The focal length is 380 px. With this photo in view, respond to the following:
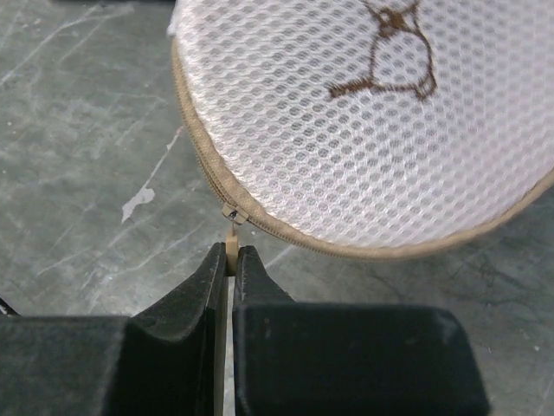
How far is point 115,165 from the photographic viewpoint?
28.7cm

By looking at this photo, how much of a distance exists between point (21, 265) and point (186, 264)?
13.9 cm

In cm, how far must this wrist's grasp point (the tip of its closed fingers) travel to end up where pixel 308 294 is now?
11.1

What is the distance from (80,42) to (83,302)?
224 mm

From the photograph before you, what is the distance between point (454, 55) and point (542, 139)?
0.117ft

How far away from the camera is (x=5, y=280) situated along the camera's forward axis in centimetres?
28.0

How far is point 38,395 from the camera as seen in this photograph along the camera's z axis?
0.03m

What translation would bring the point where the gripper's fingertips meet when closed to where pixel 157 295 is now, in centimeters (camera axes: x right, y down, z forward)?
(-6.8, 4.4, 11.2)

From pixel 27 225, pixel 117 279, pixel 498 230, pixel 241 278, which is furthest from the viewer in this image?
pixel 27 225

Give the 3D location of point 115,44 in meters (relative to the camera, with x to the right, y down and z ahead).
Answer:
(-0.139, -0.141, 0.313)

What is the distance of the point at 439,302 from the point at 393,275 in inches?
1.19

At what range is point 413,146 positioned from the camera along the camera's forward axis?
116 millimetres

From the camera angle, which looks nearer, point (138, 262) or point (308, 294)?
point (308, 294)

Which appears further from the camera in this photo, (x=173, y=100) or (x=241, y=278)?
(x=173, y=100)

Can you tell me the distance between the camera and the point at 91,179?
0.29 metres

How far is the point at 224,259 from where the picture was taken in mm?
121

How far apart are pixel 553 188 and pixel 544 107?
0.514ft

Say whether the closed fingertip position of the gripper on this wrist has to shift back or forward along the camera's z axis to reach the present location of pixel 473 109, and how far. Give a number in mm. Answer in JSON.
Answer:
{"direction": "back", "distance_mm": 35}

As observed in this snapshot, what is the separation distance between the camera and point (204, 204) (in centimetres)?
27.0

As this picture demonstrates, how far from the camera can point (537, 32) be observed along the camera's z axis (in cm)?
11.5

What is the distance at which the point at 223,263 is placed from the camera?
116 mm

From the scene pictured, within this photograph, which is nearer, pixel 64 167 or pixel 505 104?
pixel 505 104

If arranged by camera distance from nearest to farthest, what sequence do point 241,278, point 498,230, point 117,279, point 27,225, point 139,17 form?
1. point 241,278
2. point 498,230
3. point 117,279
4. point 27,225
5. point 139,17

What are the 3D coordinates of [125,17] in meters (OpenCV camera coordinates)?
(-0.133, -0.166, 0.317)

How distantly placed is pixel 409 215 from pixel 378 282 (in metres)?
0.13

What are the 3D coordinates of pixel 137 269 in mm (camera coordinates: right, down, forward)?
(-102, 45, 266)

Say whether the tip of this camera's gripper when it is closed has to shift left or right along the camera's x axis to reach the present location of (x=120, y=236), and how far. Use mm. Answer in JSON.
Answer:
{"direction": "left", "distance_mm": 101}
